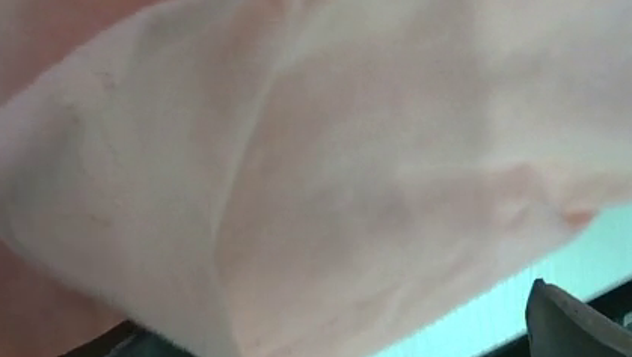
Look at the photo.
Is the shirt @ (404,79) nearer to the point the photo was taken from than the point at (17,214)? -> no
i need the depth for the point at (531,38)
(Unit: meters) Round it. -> Its depth is about 0.18 m.
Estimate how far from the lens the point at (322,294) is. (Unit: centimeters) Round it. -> I'd estimate 18 cm.
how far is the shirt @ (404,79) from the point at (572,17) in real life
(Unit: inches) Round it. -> My estimate is 2 in.
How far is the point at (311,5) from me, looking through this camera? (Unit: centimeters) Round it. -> Estimated at 15 cm.
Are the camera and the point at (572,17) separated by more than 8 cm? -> yes
